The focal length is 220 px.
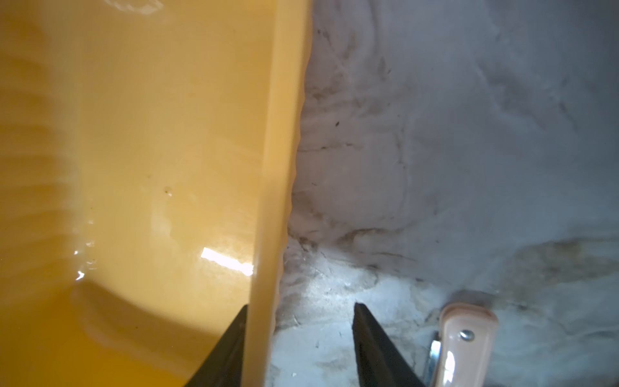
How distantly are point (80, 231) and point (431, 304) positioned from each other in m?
0.212

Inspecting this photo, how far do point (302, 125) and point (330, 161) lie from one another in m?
0.021

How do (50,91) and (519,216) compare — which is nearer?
(519,216)

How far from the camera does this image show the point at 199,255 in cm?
12.7

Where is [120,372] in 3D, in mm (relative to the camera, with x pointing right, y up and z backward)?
(-115, -105, -135)

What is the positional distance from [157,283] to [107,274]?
0.123ft

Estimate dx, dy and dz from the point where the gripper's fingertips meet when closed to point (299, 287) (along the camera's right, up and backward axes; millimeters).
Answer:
(-4, 1, -27)

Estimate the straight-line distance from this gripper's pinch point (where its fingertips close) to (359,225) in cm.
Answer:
4.6

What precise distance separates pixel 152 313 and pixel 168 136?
0.107m

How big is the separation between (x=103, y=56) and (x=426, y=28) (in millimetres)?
161

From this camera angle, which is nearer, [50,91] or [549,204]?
[549,204]

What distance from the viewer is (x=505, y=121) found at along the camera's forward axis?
0.297ft

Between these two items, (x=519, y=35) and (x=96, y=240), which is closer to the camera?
(x=519, y=35)

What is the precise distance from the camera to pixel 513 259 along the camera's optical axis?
0.100 metres

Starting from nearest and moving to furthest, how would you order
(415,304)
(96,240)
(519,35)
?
(519,35) → (415,304) → (96,240)

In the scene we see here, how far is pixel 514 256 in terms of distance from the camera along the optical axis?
0.099 meters

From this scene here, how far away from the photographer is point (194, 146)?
0.380 ft

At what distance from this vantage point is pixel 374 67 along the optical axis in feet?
0.314

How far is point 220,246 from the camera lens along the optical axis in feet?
0.406

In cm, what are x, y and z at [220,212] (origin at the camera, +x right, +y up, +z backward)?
(-4.7, -1.0, -12.0)

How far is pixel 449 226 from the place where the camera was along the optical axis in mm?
102

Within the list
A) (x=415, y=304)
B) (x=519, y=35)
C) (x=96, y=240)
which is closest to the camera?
(x=519, y=35)

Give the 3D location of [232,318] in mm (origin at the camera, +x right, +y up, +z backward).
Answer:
(-43, -70, -130)

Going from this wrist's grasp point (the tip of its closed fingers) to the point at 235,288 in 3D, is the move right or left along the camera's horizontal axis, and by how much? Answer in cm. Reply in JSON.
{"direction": "left", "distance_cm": 4.2}

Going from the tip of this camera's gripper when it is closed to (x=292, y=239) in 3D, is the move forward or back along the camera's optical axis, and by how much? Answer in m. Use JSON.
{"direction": "forward", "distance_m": 0.023}

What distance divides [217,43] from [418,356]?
0.183 meters

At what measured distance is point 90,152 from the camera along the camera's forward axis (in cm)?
12.8
